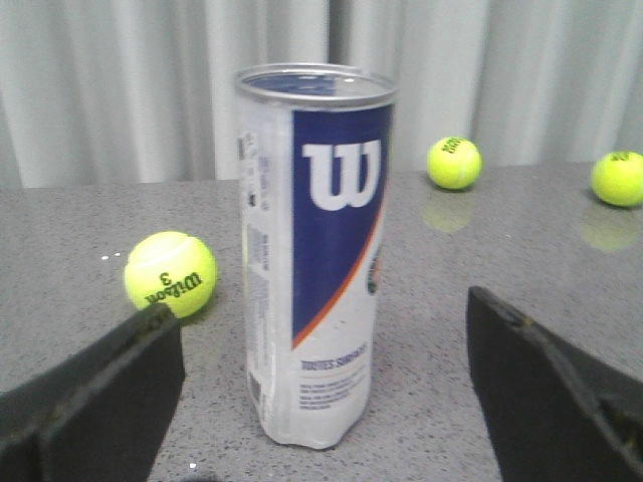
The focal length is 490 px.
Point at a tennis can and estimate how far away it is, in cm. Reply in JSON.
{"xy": [316, 261], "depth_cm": 22.9}
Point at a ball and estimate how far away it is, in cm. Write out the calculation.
Location: (169, 274)
Edges: (125, 263), (216, 282)
Size in pixels = sqrt((216 - 125)**2 + (282 - 263)**2) = 93 px
Physical size ~ 6.6 cm
Distance = focal length * physical size / size in pixels = 490 * 6.6 / 93 = 34.8 cm
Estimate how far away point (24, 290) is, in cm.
40.9
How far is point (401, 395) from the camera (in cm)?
33.0
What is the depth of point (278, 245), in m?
0.229
